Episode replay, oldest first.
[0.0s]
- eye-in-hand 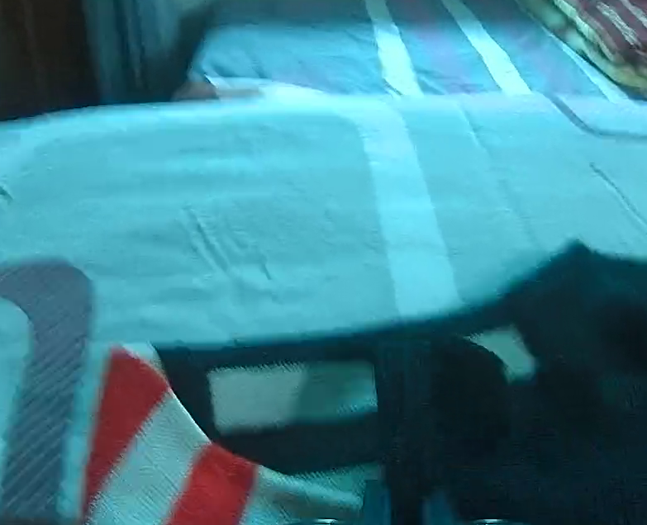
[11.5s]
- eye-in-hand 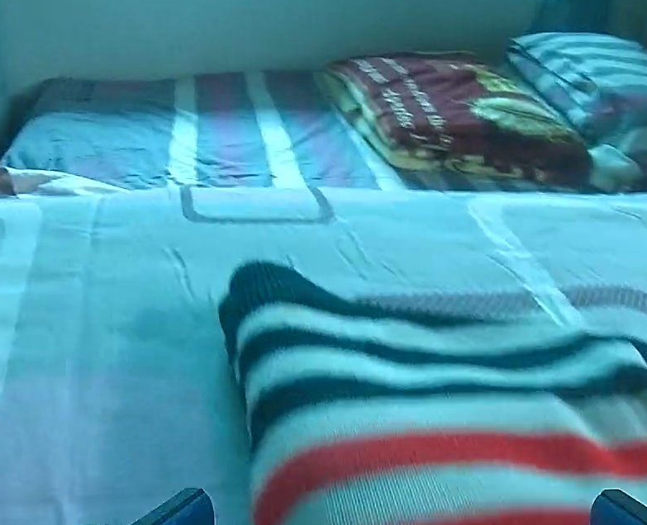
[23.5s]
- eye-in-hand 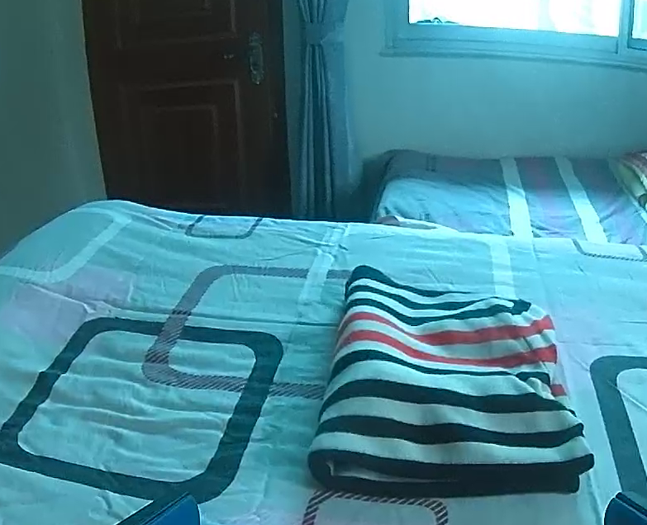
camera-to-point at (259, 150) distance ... 237.4 centimetres
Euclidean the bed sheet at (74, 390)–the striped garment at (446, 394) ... 37.3 centimetres
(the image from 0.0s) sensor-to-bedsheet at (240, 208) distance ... 27.7 centimetres
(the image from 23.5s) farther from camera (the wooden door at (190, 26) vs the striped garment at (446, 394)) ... the wooden door
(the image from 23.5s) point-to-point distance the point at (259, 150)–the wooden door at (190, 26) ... 56.9 centimetres
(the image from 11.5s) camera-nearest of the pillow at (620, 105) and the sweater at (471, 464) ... the sweater
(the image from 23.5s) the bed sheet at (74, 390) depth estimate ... 59.2 centimetres
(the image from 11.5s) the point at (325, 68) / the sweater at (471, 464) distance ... 171.1 centimetres
